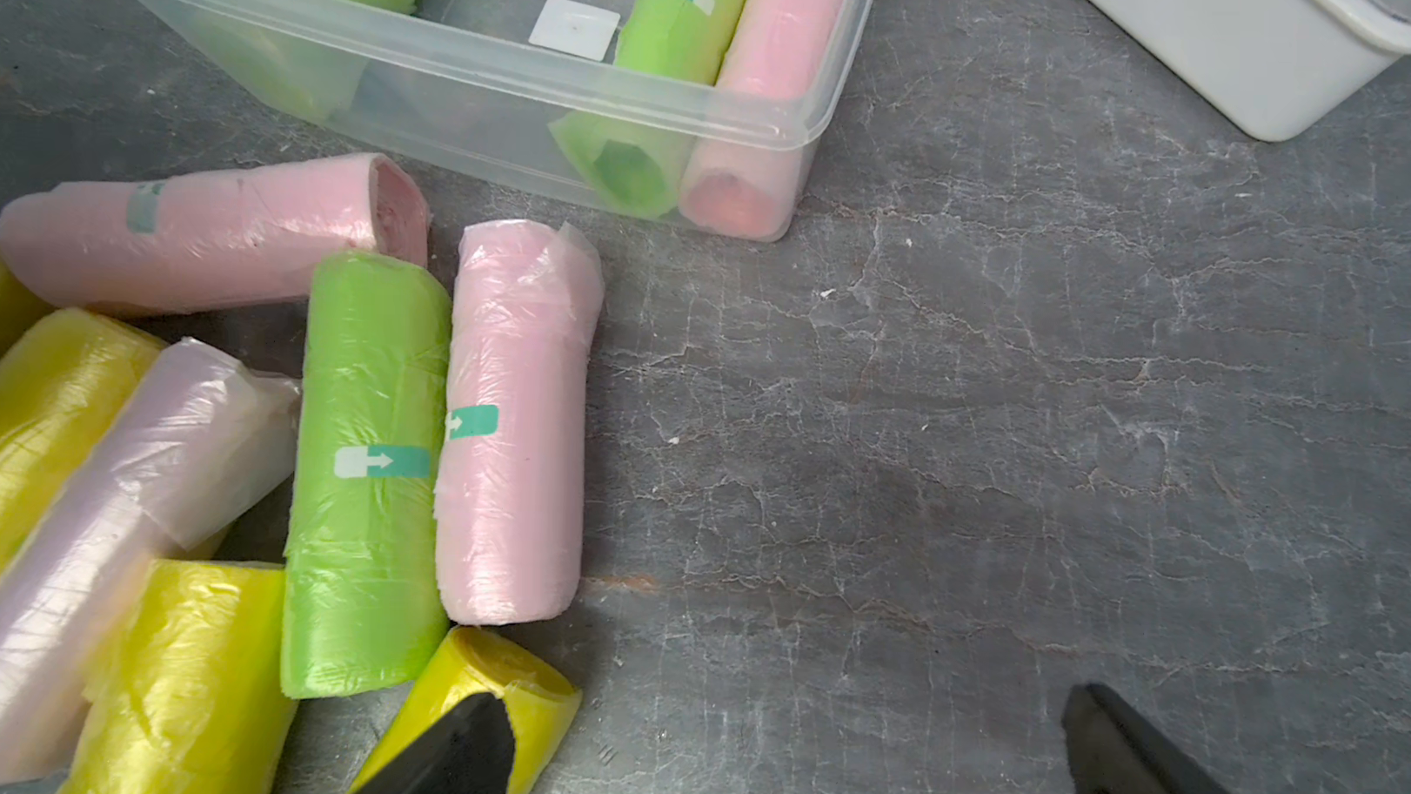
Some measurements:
Q1. With only rightward moves allowed in the camera's view, which of the green roll at <362, 598> or the white sticker at <577, 28> should be moved to close the gap between them?
A1. the green roll

Q2. Trimming the image upward from its lower edge, which of the white sticker at <577, 28> or the pink roll at <194, 242> is the last to be trimmed off?
A2. the white sticker

Q3. For the green roll at <362, 598> and the white sticker at <577, 28> to be equally far from the camera by moving only the white sticker at <577, 28>, should the white sticker at <577, 28> go away from the camera or toward the camera?
A3. toward the camera

Q4. If you stood facing the lens, would the pink roll at <194, 242> be on your right compared to the white sticker at <577, 28>?
A4. yes

Q5. Would the green roll at <362, 598> need a longer hook than the white sticker at <577, 28> to pull it in to the camera?
A5. no

